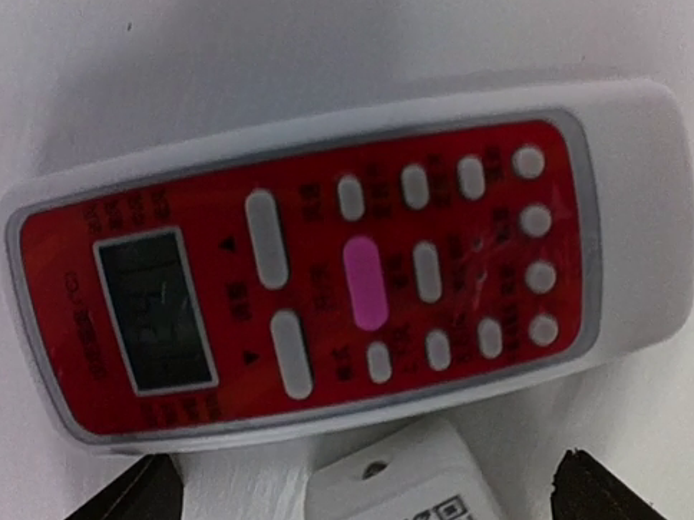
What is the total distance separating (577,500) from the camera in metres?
0.081

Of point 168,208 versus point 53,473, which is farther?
point 53,473

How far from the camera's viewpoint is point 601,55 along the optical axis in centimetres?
8.7

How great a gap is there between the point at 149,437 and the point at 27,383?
4.1 cm

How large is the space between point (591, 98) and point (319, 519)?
0.302 ft

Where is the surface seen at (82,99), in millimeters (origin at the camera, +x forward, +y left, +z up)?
(83, 53, 31)

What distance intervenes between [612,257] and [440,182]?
1.38 inches

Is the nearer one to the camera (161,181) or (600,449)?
(161,181)

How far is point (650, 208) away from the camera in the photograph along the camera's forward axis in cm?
7.7

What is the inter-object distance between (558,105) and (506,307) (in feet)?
0.114

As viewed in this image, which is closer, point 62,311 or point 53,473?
point 62,311

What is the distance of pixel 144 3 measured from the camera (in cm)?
8.1

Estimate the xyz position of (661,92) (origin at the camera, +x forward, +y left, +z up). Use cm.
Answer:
(7.7, -6.1, 3.2)

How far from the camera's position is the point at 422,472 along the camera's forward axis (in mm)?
82

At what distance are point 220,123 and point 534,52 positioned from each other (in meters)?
0.063

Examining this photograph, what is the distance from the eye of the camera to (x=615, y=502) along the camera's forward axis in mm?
69

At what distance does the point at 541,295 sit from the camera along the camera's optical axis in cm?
7.8

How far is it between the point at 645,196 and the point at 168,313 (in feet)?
0.279

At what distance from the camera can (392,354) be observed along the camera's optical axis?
78 mm

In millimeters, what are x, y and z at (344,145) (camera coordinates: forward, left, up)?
(72, 0, 17)

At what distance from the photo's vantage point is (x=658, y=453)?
0.352 feet
